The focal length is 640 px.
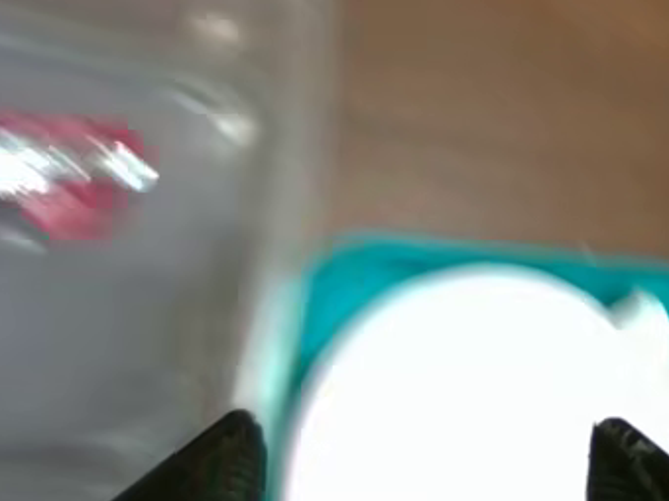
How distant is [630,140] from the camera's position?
333 mm

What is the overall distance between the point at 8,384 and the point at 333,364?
11.8cm

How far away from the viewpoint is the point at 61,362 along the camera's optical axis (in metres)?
0.257

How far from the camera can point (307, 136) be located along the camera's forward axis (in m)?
0.302

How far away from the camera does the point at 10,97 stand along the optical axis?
10.72 inches

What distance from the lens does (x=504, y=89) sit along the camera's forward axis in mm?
326

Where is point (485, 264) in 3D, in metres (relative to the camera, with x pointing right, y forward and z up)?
(0.070, 0.289, -0.006)

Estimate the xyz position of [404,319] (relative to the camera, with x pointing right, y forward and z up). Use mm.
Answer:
(31, 278, -30)

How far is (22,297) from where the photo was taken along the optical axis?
0.261 m

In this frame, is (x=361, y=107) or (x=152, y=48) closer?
(x=152, y=48)

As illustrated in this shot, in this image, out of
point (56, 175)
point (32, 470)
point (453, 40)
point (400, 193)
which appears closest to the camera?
point (32, 470)

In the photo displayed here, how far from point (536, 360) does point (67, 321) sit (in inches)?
7.72

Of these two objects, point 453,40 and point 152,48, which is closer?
point 152,48

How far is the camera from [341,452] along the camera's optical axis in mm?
267

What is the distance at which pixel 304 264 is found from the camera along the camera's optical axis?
0.279 metres

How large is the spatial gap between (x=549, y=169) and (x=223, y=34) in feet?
0.569

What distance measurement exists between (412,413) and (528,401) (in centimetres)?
5.5

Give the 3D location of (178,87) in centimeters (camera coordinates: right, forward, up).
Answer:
(-6.7, 28.9, 7.2)

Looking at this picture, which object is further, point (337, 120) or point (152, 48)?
point (337, 120)

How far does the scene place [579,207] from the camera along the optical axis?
318 mm

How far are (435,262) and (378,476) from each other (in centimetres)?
9.4

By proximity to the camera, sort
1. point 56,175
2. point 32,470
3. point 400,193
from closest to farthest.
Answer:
point 32,470
point 56,175
point 400,193

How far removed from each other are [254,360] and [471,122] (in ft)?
0.515
